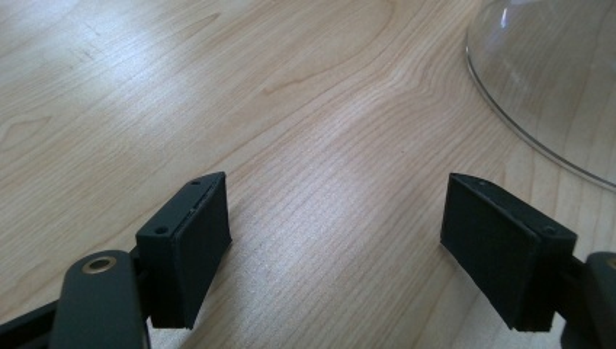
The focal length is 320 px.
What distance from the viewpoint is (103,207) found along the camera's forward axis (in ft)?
0.355

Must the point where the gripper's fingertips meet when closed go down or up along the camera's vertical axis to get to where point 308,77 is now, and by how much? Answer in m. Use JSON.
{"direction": "up", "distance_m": 0.051}

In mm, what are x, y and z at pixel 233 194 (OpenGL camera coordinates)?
(-27, -7, -113)

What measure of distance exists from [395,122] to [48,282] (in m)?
0.133

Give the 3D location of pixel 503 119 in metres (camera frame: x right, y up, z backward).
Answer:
(0.084, 0.023, -0.134)

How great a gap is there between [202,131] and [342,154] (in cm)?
5.6

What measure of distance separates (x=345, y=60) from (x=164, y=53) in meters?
0.085

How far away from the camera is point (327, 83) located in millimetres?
141

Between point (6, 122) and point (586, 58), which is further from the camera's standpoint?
point (586, 58)

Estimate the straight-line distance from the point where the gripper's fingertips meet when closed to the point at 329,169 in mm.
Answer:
11

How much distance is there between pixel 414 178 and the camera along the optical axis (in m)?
0.118

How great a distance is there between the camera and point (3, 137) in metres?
0.121

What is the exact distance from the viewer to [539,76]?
0.148 meters

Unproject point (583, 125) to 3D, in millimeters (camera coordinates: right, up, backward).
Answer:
(118, 21, -134)

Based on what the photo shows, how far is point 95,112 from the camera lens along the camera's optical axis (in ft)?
0.421

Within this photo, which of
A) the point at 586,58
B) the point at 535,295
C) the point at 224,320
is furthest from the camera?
the point at 586,58

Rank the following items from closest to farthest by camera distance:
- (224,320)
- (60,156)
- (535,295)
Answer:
(535,295) < (224,320) < (60,156)

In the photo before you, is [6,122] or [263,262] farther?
[6,122]

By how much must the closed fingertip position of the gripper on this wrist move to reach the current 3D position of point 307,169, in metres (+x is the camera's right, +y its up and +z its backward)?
(-0.010, 0.009, -0.005)

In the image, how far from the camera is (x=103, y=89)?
135mm

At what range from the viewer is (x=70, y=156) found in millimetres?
118

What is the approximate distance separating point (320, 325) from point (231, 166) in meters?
0.063

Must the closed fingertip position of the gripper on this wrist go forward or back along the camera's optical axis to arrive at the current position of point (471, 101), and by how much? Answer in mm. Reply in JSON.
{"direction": "forward", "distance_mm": 26}

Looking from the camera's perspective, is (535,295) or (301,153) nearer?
(535,295)

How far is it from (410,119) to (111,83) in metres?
0.130

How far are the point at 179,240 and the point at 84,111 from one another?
0.332 feet

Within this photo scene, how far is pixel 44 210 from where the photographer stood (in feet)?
0.350
